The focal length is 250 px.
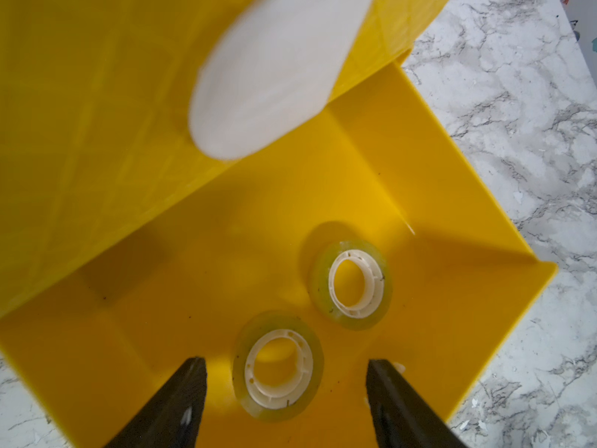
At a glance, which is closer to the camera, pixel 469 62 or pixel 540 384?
pixel 540 384

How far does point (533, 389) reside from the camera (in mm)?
270

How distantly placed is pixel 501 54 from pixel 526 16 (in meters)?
0.093

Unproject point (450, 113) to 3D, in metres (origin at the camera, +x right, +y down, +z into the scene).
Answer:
(0.185, -0.126, 0.320)

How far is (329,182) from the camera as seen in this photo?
0.209 meters

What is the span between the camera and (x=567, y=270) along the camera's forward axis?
31.5 centimetres

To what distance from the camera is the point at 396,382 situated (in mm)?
78

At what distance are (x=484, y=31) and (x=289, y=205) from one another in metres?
0.389

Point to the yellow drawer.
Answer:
(196, 271)

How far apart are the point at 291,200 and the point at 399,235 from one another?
0.331ft

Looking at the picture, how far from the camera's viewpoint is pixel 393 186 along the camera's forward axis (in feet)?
0.689

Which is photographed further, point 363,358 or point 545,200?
point 545,200

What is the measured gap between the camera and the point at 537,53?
38.1 cm

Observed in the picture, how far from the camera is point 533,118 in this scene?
352 mm

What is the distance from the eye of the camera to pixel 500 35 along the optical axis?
37.1cm

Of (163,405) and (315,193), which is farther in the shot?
(315,193)

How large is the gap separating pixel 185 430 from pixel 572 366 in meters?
0.406

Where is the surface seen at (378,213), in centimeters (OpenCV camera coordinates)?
(6.8, -0.8, 22.0)
